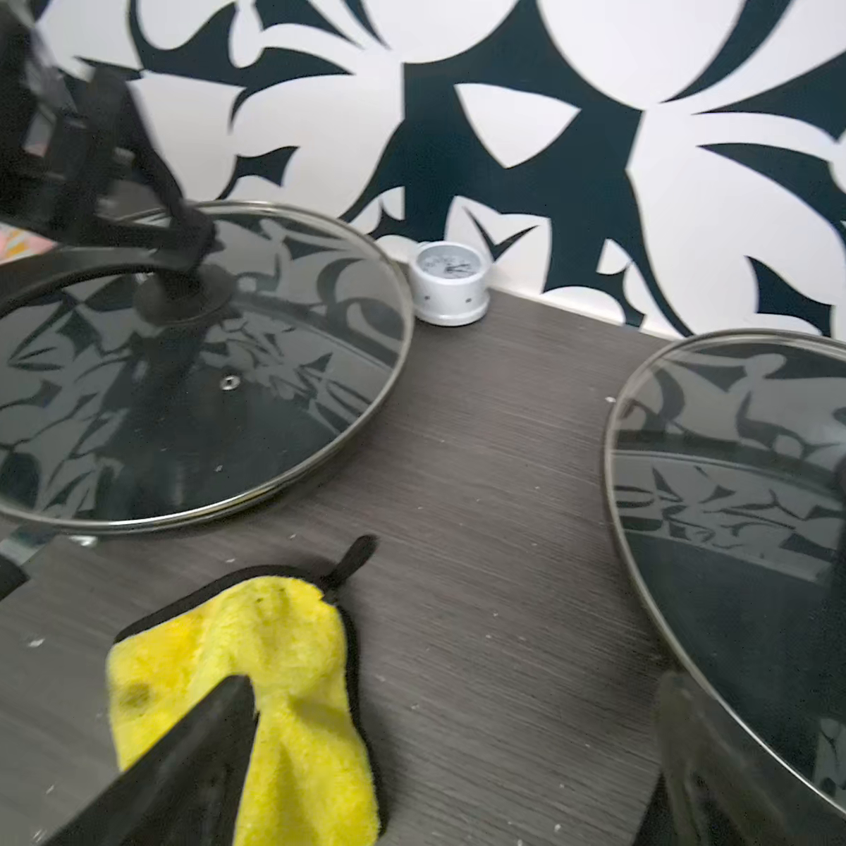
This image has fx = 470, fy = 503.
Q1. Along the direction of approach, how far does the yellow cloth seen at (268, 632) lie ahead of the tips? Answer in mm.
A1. Roughly 127 mm ahead of the tips.

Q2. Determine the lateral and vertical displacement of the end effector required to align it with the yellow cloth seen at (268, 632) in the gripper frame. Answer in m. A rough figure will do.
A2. Go 0.12 m left and 0.13 m down.

